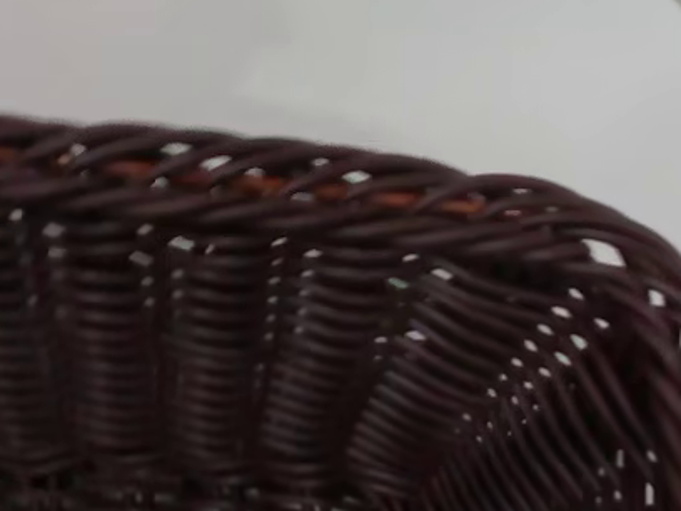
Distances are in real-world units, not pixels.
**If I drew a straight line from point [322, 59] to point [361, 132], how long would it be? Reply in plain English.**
Between point [322, 59] and point [361, 132], the distance is 3.0 centimeters.

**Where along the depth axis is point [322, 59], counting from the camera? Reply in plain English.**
The estimated depth of point [322, 59] from the camera is 34.7 centimeters.

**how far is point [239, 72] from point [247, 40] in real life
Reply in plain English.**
The distance of point [247, 40] from point [239, 72] is about 1.3 centimeters.

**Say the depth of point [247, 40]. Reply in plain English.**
The image puts point [247, 40] at a depth of 34.6 centimeters.

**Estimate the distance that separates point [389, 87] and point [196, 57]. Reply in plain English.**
The Euclidean distance from point [389, 87] to point [196, 57] measures 6.6 centimeters.

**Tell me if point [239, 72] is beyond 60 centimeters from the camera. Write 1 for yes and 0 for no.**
0

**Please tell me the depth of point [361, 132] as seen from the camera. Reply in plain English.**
The distance between the lens and point [361, 132] is 33.8 centimeters.

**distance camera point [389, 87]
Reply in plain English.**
The camera sees point [389, 87] at a depth of 34.8 centimeters.

